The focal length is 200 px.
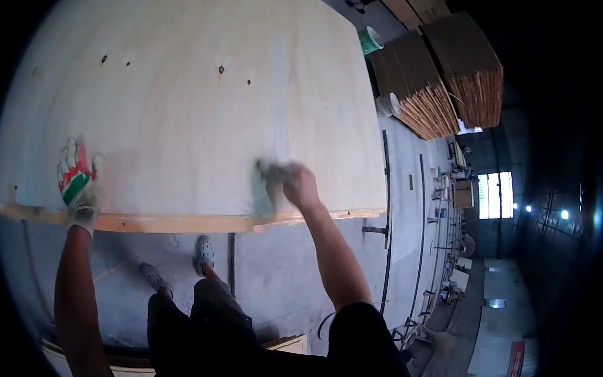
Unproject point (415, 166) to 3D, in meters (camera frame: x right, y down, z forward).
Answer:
(2.339, -0.453, 3.560)

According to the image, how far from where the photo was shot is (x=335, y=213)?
2.230 feet

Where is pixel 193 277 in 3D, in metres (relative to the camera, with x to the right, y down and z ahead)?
(-0.734, 0.613, 1.113)

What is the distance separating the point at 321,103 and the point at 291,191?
394 mm

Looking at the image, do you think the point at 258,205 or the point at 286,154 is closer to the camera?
the point at 258,205

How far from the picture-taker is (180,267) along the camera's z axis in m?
1.061

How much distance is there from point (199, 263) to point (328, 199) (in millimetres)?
1019

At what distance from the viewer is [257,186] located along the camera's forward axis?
0.505 m

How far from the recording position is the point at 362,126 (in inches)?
32.70

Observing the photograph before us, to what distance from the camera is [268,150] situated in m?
0.534

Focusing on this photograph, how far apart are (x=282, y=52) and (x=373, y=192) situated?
27.36 inches

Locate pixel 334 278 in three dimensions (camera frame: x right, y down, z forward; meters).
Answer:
(0.069, 0.189, 0.381)

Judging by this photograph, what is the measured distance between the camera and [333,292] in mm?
390

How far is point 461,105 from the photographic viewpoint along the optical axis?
2.189 metres

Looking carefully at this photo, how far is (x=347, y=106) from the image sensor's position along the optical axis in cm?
77.6

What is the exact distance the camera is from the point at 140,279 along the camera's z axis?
0.811m

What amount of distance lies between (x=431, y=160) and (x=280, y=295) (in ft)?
16.005

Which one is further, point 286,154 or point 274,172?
point 286,154

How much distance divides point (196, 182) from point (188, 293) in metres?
1.088

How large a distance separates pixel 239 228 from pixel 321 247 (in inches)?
8.14
